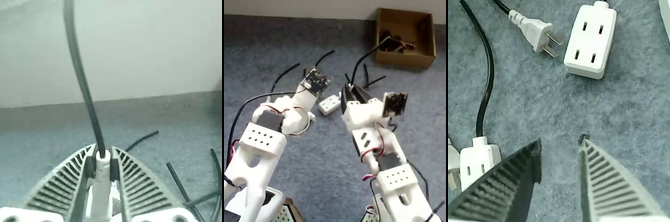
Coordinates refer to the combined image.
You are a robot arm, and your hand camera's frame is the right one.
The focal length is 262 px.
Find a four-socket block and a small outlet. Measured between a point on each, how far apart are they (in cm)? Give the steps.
Four-socket block: pixel (590, 39), depth ≈ 18.7 cm
Small outlet: pixel (479, 163), depth ≈ 20.3 cm
Gap across the image ≈ 12.4 cm
Depth gap = 20.3 - 18.7 = 1.6 cm
Total distance = sqrt(gap across the image^2 + depth gap^2) = sqrt(12.4^2 + 1.6^2) = 12.5 cm
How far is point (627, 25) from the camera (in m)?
0.202
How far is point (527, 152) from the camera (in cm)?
12.2
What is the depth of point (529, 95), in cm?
21.7
